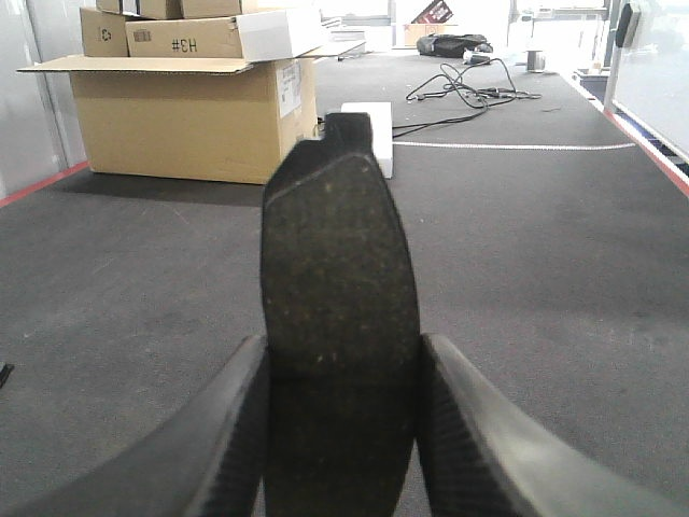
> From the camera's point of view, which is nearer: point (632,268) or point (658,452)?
point (658,452)
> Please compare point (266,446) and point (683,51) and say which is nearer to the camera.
point (266,446)
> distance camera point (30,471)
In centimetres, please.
45.4 centimeters
